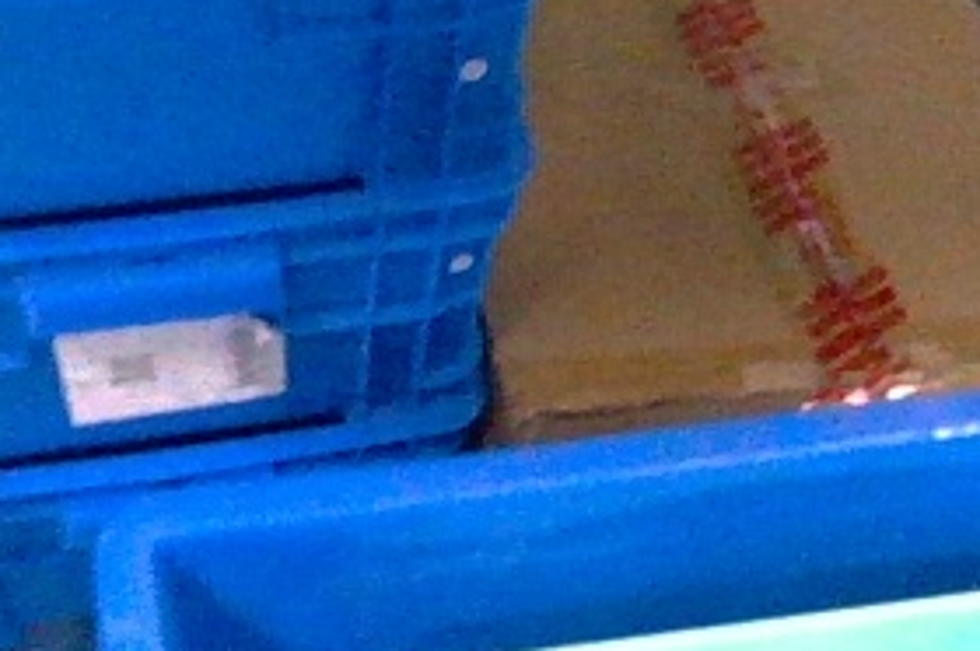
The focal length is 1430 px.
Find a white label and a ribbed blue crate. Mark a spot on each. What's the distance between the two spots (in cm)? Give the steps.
White label: at (166, 376), depth ≈ 60.8 cm
Ribbed blue crate: at (75, 92), depth ≈ 49.8 cm
Offset in the image plane ≈ 10.4 cm
Depth offset = 60.8 - 49.8 = 11.0 cm
Distance = sqrt(offset in the image plane^2 + depth offset^2) = sqrt(10.4^2 + 11.0^2) = 15.1 cm
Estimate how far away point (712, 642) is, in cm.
48.0
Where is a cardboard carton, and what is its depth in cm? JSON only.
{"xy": [953, 166], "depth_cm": 80.2}
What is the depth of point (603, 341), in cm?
69.5
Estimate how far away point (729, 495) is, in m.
0.469
